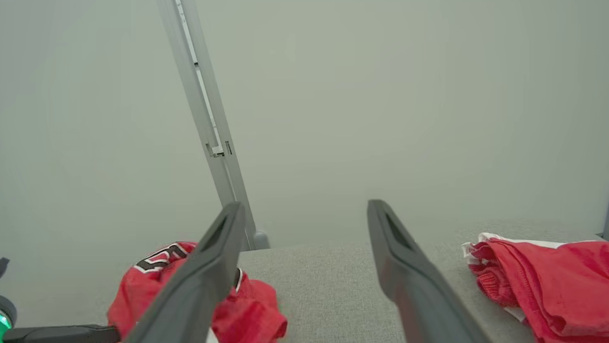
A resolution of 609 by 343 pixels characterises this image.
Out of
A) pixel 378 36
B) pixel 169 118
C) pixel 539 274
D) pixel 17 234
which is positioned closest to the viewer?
pixel 539 274

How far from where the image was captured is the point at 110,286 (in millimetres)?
467

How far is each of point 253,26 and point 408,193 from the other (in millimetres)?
547

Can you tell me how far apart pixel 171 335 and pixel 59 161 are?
977mm

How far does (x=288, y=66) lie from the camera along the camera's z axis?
714 mm

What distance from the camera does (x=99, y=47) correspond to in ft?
2.346

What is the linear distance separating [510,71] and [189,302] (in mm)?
839

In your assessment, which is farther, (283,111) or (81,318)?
(283,111)

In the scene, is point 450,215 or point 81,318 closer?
point 81,318

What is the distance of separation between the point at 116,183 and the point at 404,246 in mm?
905

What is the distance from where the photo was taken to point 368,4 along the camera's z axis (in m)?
0.673

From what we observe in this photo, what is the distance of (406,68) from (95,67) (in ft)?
2.412

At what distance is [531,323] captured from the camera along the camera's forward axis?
0.240 m

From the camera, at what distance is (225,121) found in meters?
0.759

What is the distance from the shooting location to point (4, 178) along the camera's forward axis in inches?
32.22

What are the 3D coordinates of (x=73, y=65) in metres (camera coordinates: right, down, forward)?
(-0.560, -0.259, 0.728)

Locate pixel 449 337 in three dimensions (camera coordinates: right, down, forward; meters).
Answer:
(0.031, 0.036, 0.065)

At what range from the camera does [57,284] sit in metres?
0.507

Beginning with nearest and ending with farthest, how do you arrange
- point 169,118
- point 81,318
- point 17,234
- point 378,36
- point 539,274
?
point 539,274
point 81,318
point 378,36
point 169,118
point 17,234

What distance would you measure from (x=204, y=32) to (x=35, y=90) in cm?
47.0

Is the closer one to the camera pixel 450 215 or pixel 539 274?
pixel 539 274

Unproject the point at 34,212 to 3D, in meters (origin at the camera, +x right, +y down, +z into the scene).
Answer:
(-0.788, 0.120, 0.849)

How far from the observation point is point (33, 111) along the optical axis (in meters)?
0.762
